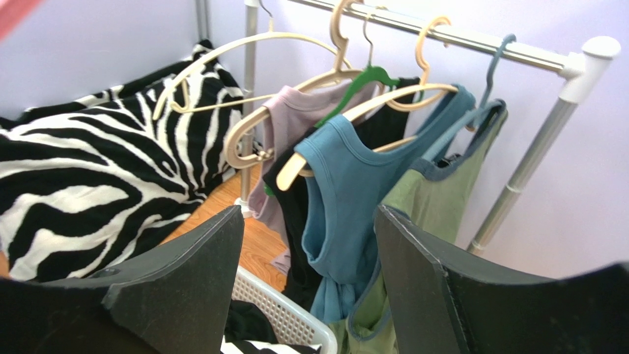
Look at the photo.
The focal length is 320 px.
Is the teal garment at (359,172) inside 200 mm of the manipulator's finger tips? No.
